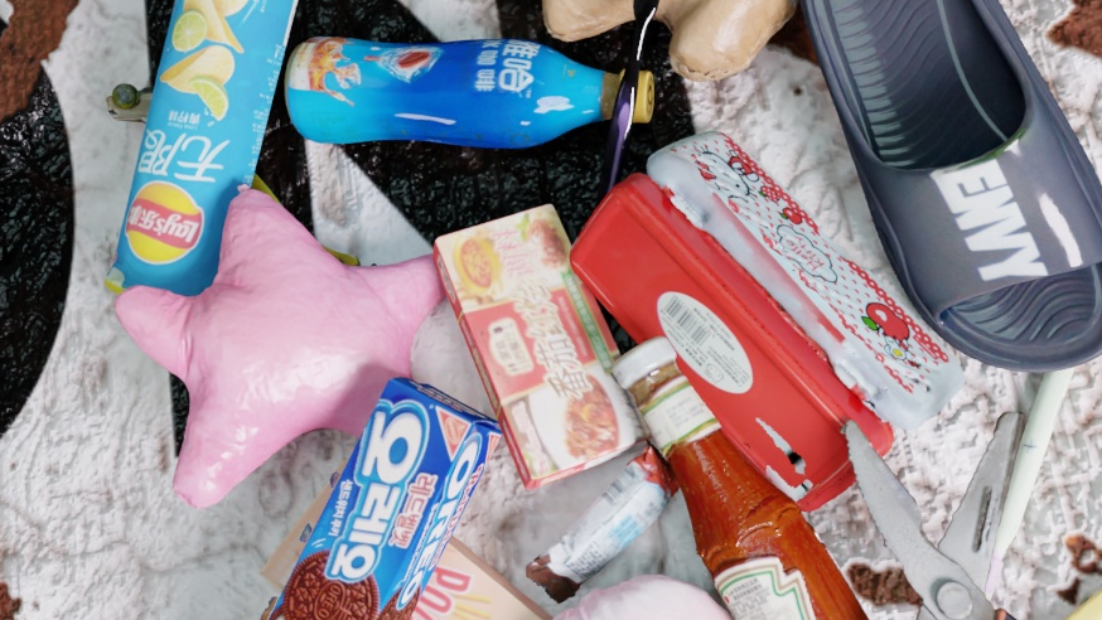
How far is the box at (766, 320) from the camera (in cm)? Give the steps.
Edge pixels: (622, 181), (890, 446)
Physical span ≈ 20.7 cm
Apparent span = √((890 - 622)² + (446 - 181)²) = 377 px
Focal length ≈ 1160 px
Depth = focal length × physical span / apparent span = 1160 × 20.7 / 377 = 63.7 cm
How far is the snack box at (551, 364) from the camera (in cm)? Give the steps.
Edge pixels: (492, 220), (591, 468)
Physical span ≈ 15.2 cm
Apparent span = √((591 - 492)² + (468 - 220)²) = 267 px
Depth = focal length × physical span / apparent span = 1160 × 15.2 / 267 = 66.0 cm
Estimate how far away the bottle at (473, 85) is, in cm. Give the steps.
Edge pixels: (285, 87), (618, 92)
Physical span ≈ 19.9 cm
Apparent span = √((618 - 285)² + (92 - 87)²) = 333 px
Depth = focal length × physical span / apparent span = 1160 × 19.9 / 333 = 69.3 cm
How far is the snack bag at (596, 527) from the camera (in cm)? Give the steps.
Edge pixels: (666, 466), (545, 590)
Physical span ≈ 9.4 cm
Apparent span = √((666 - 545)² + (590 - 466)²) = 173 px
Depth = focal length × physical span / apparent span = 1160 × 9.4 / 173 = 63.0 cm
